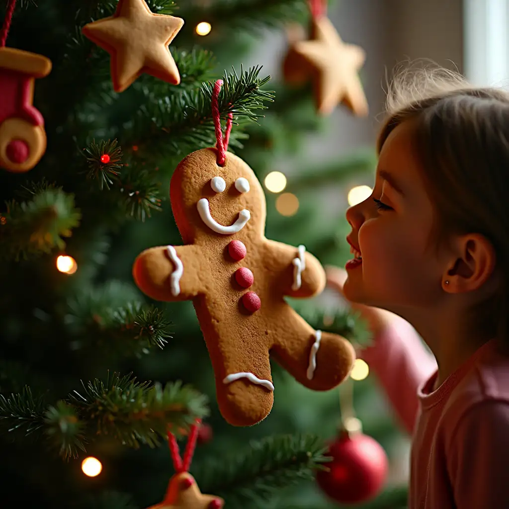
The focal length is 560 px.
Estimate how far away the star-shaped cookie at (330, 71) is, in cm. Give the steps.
Edges: (324, 15), (324, 114)
True size ≈ 15.5 cm
Apparent size = 114 − 15 = 99 px
Distance = focal length × true size ÷ apparent size = 560 × 15.5 ÷ 99 = 87.7 cm
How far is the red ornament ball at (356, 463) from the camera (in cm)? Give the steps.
Edges: (344, 430), (344, 503)
True size ≈ 10.0 cm
Apparent size = 503 − 430 = 73 px
Distance = focal length × true size ÷ apparent size = 560 × 10.0 ÷ 73 = 76.7 cm
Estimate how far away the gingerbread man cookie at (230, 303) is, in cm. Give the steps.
Edges: (181, 160), (331, 389)
True size ≈ 25.3 cm
Apparent size = √((331 − 181)² + (389 − 160)²) = 274 px
Distance = focal length × true size ÷ apparent size = 560 × 25.3 ÷ 274 = 51.7 cm
